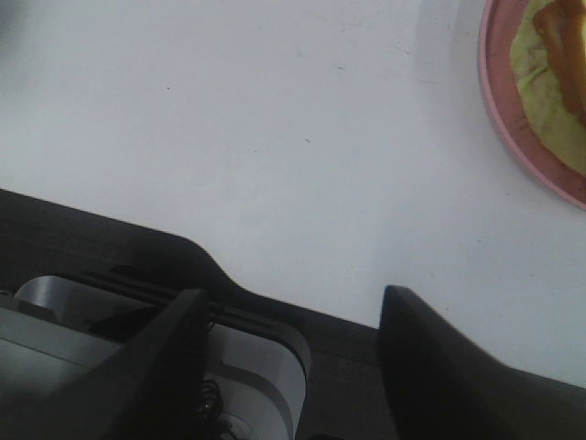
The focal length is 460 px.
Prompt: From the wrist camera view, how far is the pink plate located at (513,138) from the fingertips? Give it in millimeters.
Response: approx. 221 millimeters

